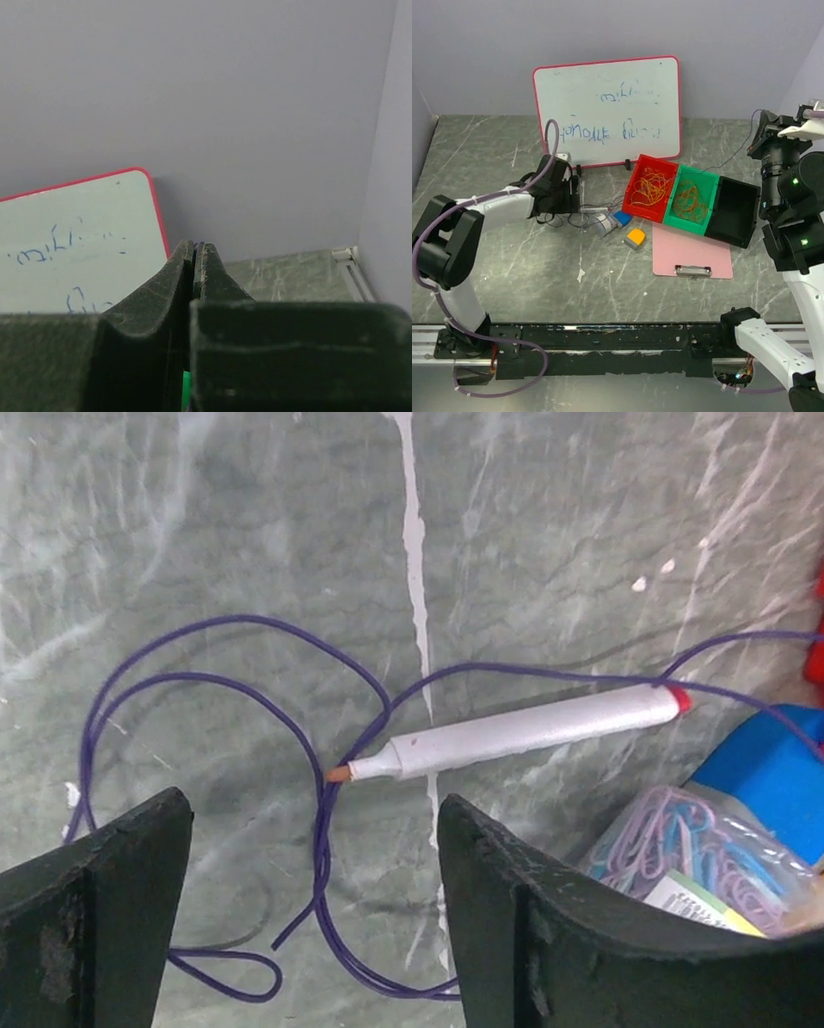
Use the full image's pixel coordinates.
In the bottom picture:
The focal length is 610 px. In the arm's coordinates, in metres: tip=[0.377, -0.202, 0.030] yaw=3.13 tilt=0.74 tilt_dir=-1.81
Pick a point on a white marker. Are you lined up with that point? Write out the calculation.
White marker: pixel (529, 732)
Going straight down, the gripper lands at: (299, 778)
Gap right in the image ≈ 0.065 m
Gap up in the image ≈ 0.013 m
Image right, in the arm's axes = (cos(yaw), sin(yaw)) = (cos(3.13), sin(3.13)) = (-1.000, 0.012)
Image up, in the arm's axes = (-sin(yaw), cos(yaw)) = (-0.012, -1.000)
Move = gap right × image right + gap up × image up = 0.065 × (-1.000, 0.012) + 0.013 × (-0.012, -1.000) = (-0.065, -0.012) m
Target = tip + move = (0.377, -0.202) + (-0.065, -0.012) = (0.312, -0.214) m
Distance to move = √((-0.065)² + (-0.012)²) = 0.066 m
Lined up (within 0.02 m)? 0.066 ≥ 0.02, so no
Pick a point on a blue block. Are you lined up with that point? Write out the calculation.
Blue block: pixel (773, 777)
Going straight down, the gripper lands at: (299, 778)
Gap right in the image ≈ 0.141 m
Gap up in the image ≈ -0.001 m
Image right, in the arm's axes = (cos(yaw), sin(yaw)) = (cos(3.13), sin(3.13)) = (-1.000, 0.012)
Image up, in the arm's axes = (-sin(yaw), cos(yaw)) = (-0.012, -1.000)
Move = gap right × image right + gap up × image up = 0.141 × (-1.000, 0.012) + (-0.001) × (-0.012, -1.000) = (-0.141, 0.003) m
Target = tip + move = (0.377, -0.202) + (-0.141, 0.003) = (0.236, -0.199) m
Distance to move = √((-0.141)² + 0.003²) = 0.141 m
Lined up (within 0.02 m)? 0.141 ≥ 0.02, so no
